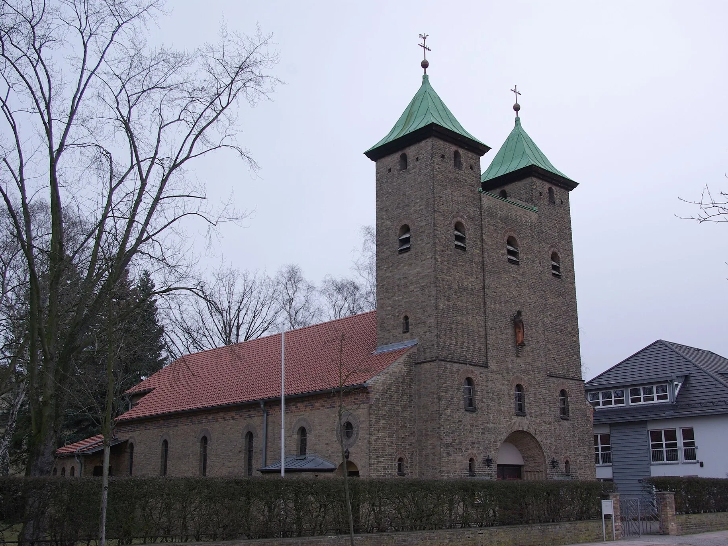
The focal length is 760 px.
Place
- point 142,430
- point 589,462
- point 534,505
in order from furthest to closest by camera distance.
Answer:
point 142,430, point 589,462, point 534,505

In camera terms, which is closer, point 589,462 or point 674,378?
point 589,462

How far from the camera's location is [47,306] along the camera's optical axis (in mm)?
17679

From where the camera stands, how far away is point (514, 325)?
26713mm

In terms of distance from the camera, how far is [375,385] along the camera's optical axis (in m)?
23.1

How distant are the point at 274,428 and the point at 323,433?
9.50 feet

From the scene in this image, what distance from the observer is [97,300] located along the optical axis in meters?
17.1

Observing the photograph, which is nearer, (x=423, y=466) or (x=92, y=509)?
(x=92, y=509)

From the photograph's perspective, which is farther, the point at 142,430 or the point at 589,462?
the point at 142,430

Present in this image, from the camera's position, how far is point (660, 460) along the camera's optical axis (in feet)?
111

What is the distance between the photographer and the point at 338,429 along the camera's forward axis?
916 inches

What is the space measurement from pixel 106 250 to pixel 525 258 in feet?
51.8

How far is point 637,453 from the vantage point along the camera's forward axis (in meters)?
34.8

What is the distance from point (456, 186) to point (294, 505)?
13.4m

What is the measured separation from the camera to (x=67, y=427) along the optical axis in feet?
131

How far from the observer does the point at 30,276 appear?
17.0 metres

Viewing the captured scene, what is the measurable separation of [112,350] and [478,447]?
13568mm

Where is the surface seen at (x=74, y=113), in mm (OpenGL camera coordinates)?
(-6918, 3806, -18202)

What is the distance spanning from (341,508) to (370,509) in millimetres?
824

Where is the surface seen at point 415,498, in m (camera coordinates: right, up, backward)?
(1.26, -5.54, -18.59)

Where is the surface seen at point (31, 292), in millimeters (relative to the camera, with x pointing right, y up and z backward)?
(-7670, -459, -17592)

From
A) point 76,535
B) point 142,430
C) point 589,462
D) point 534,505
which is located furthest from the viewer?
point 142,430

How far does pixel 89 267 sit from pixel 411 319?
1082 cm
